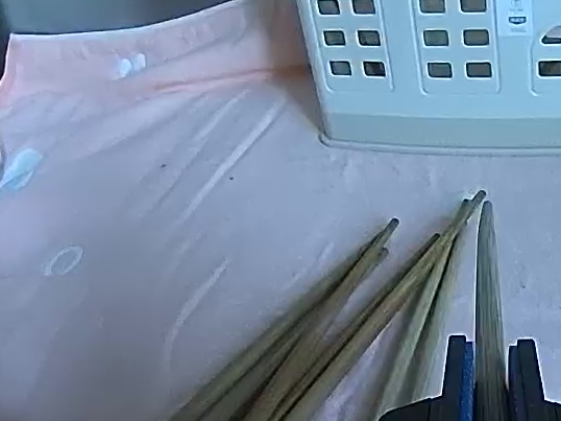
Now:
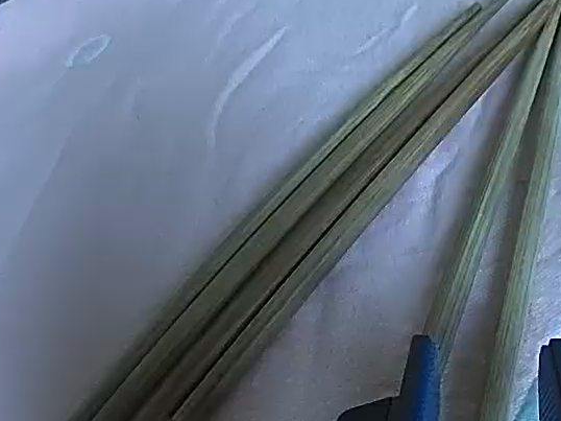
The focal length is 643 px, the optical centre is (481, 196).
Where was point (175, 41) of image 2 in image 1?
[137, 264]
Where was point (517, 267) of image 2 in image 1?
out of view
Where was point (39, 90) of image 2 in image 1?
[23, 295]
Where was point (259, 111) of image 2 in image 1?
[205, 340]
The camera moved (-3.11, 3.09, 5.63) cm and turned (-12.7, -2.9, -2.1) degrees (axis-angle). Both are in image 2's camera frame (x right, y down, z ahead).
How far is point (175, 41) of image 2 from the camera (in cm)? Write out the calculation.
Match in image 1: (137, 264)
Lens distortion: too large to triangulate
Depth by eye ≈ 26.5 cm
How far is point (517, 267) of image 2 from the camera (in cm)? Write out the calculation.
Match in image 1: out of view, so can't triangulate
Depth by eye ≈ 17.0 cm
